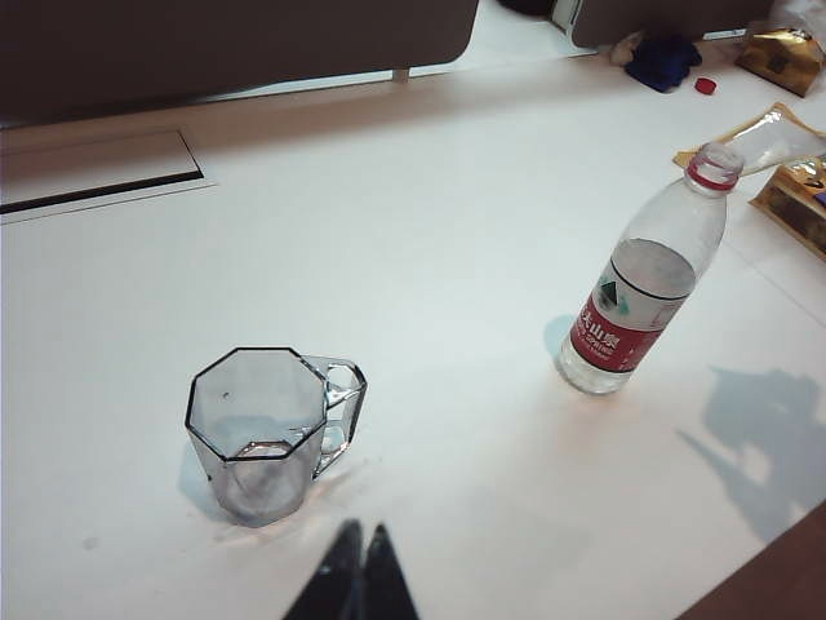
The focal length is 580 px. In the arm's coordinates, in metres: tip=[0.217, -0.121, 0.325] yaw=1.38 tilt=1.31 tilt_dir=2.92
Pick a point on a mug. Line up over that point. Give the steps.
Mug: at (265, 432)
Spot straight below the gripper: below the picture
Error right in the picture ~ -0.073 m
Error up in the picture ~ 0.201 m
Picture right, in the arm's axes = (cos(yaw), sin(yaw)) = (cos(1.38), sin(1.38)) = (0.190, 0.982)
Picture up, in the arm's axes = (-sin(yaw), cos(yaw)) = (-0.982, 0.190)
Move = error right * picture right + error up * picture up = -0.073 * (0.190, 0.982) + 0.201 * (-0.982, 0.190) = (-0.211, -0.033) m
Goal = tip + move = (0.217, -0.121) + (-0.211, -0.033) = (0.006, -0.154) m
Distance to move = sqrt((-0.211)**2 + (-0.033)**2) = 0.214 m
Lined up before moving (within 0.02 m)? 0.214 >= 0.02, so no
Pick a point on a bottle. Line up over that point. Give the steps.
Bottle: at (645, 289)
Spot straight below the gripper: below the picture
Error right in the picture ~ 0.187 m
Error up in the picture ~ 0.275 m
Picture right, in the arm's axes = (cos(yaw), sin(yaw)) = (cos(1.38), sin(1.38)) = (0.190, 0.982)
Picture up, in the arm's axes = (-sin(yaw), cos(yaw)) = (-0.982, 0.190)
Move = error right * picture right + error up * picture up = 0.187 * (0.190, 0.982) + 0.275 * (-0.982, 0.190) = (-0.235, 0.236) m
Goal = tip + move = (0.217, -0.121) + (-0.235, 0.236) = (-0.018, 0.115) m
Distance to move = sqrt((-0.235)**2 + 0.236**2) = 0.333 m
Lined up before moving (within 0.02 m)? 0.333 >= 0.02, so no
